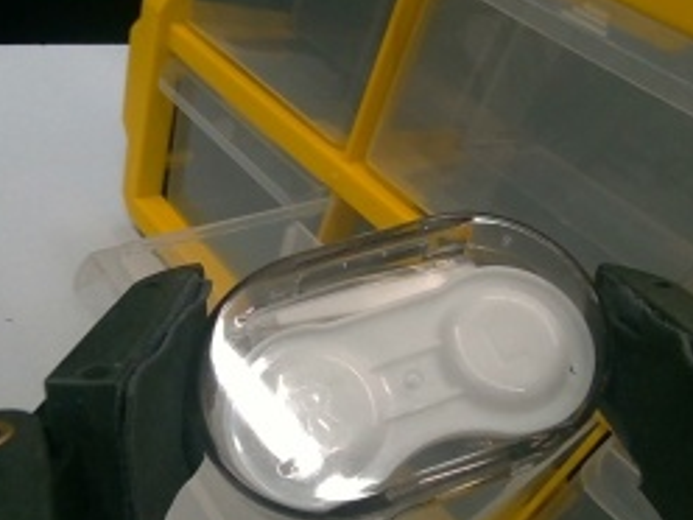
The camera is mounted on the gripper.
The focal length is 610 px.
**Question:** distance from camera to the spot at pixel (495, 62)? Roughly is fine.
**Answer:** That's 18 centimetres.

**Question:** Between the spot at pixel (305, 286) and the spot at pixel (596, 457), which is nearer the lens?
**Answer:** It looks like the spot at pixel (305, 286) is nearer.

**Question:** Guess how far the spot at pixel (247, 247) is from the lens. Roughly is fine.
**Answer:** That's 21 centimetres.

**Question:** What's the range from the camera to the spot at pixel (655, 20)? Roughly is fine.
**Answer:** Roughly 14 centimetres.

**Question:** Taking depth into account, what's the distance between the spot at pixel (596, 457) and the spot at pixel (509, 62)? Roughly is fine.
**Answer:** roughly 11 centimetres

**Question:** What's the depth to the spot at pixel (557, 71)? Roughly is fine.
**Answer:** 16 centimetres.

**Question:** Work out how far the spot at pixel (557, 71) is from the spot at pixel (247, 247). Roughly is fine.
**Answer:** Estimated: 11 centimetres.

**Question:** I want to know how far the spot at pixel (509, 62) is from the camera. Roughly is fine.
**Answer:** Depth: 17 centimetres.

